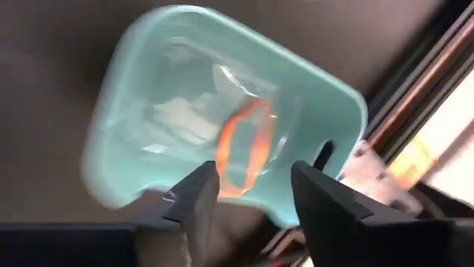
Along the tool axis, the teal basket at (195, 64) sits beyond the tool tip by 3.3 inches.
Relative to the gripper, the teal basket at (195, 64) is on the left.
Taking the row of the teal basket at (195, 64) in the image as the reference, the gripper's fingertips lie below it.
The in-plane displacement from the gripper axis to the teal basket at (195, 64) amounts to 1.6 inches to the left and 1.7 inches up.
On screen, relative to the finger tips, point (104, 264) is lower.
